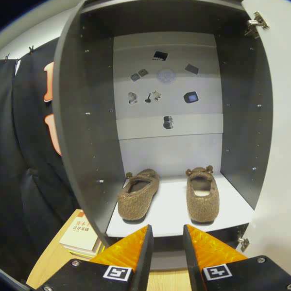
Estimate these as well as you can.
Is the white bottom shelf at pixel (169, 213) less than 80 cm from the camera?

yep

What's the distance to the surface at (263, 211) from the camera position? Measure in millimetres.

The surface at (263, 211) sits about 211 mm away.

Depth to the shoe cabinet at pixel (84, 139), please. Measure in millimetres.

Approximately 275 mm.

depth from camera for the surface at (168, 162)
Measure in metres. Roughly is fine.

The surface at (168, 162) sits about 0.52 m away.

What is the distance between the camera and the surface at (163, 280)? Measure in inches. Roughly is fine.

About 13 in from the camera.

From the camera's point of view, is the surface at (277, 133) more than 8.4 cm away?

yep

